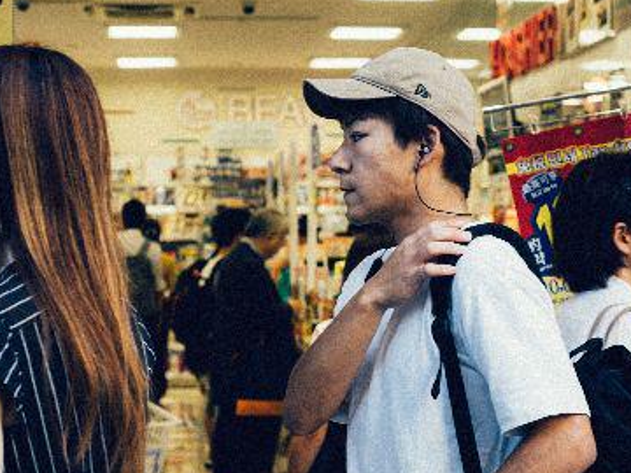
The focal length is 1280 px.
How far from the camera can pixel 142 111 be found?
1740cm

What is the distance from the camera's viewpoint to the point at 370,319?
1.90m

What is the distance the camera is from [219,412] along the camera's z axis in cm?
769

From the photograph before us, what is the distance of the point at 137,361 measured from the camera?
1.65m

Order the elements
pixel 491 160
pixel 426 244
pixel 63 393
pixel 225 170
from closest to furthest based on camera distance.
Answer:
pixel 63 393 → pixel 426 244 → pixel 491 160 → pixel 225 170

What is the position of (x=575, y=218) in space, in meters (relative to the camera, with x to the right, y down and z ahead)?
(0.62, -0.04, 3.06)

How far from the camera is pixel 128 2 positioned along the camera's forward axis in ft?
41.3

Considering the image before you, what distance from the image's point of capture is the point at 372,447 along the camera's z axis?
194cm

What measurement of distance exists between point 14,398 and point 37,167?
0.96ft

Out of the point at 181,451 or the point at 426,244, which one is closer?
the point at 426,244

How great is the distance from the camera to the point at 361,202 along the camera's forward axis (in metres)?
2.01

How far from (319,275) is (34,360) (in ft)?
24.1

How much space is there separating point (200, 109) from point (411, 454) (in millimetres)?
15829

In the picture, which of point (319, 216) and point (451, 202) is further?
point (319, 216)

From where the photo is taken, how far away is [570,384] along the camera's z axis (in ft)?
6.00

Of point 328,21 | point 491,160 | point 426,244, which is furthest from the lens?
point 328,21

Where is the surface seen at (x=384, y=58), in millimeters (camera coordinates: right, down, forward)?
(108, -278, 2027)

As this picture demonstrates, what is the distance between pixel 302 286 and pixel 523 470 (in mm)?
7820

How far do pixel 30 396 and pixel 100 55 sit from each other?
14.6 m

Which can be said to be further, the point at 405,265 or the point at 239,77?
the point at 239,77

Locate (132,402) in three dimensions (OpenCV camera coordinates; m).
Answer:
(-0.23, 0.21, 1.63)

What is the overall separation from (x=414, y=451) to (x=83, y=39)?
43.7 ft

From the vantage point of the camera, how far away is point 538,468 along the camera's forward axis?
1.79 meters
